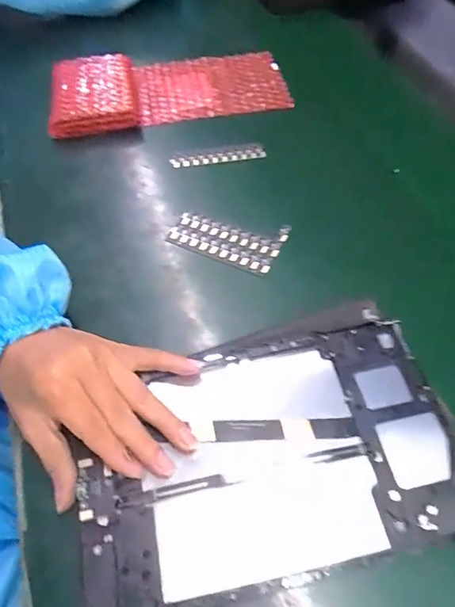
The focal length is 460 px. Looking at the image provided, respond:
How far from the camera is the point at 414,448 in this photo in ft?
0.951

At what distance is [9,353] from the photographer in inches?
12.00

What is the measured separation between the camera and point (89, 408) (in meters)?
0.274

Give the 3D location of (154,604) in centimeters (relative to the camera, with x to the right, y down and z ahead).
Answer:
(-4.0, 16.4, 24.9)

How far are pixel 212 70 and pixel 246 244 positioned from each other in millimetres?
276

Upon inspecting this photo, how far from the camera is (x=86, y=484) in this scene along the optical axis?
28.3 cm

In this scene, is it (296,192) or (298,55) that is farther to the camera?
(298,55)

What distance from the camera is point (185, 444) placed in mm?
288

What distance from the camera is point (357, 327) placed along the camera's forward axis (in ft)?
1.110

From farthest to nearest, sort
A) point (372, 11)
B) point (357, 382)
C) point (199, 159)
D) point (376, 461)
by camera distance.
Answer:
point (372, 11) → point (199, 159) → point (357, 382) → point (376, 461)

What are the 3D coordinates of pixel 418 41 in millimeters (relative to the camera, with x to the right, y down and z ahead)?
(289, -398, 692)

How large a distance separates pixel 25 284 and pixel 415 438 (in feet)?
0.916

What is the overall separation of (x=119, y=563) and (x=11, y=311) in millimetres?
175

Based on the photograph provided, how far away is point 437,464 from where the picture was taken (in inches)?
11.18

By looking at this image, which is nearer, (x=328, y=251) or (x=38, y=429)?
(x=38, y=429)

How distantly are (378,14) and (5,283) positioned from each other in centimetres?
66.2

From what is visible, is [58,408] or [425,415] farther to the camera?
[425,415]

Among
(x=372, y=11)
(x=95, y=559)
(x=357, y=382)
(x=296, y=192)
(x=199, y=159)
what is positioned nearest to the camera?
(x=95, y=559)

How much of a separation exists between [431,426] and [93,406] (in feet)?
0.708

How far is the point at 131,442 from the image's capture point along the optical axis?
0.283m

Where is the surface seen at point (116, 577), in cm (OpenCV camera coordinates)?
(-6.2, 15.3, 25.5)

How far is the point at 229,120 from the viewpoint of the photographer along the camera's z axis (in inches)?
20.21

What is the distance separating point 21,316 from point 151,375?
0.320 feet
